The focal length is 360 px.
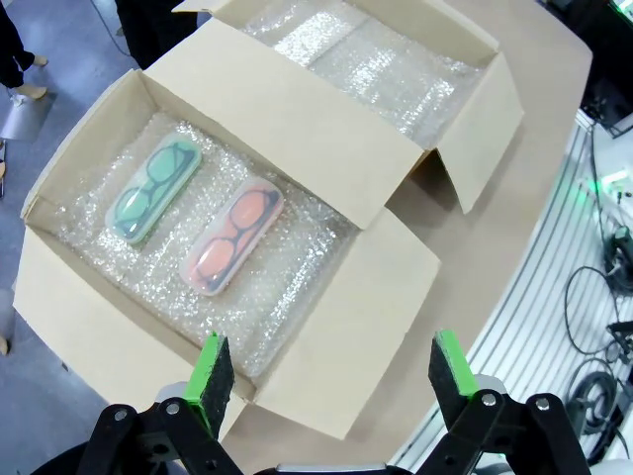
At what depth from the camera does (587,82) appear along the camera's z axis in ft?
4.709

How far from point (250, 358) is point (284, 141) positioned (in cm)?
26.8

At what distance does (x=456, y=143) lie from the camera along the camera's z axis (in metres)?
0.394

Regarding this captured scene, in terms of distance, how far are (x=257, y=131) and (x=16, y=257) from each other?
1.570 metres

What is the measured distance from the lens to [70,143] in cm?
36.6

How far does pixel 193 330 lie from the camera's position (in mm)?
430

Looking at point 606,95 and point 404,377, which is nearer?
point 404,377

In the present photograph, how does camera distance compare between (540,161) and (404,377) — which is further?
(540,161)

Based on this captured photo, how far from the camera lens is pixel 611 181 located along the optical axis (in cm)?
67.9

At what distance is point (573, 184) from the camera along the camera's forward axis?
70.3cm

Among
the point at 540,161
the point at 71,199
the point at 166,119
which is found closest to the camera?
the point at 71,199

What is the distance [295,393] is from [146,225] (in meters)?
0.274

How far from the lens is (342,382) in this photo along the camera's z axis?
348 mm

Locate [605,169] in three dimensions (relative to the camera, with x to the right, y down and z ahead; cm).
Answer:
(75.9, -19.2, 70.7)

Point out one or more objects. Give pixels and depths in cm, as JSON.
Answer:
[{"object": "mint green case", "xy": [153, 189], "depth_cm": 42.1}, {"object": "pale pink case", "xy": [234, 237], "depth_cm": 45.6}]

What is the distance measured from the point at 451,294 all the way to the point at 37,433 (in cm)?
179.9

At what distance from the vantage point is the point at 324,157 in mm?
407

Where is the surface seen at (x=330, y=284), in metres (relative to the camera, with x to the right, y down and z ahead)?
(0.014, 0.040, 0.347)
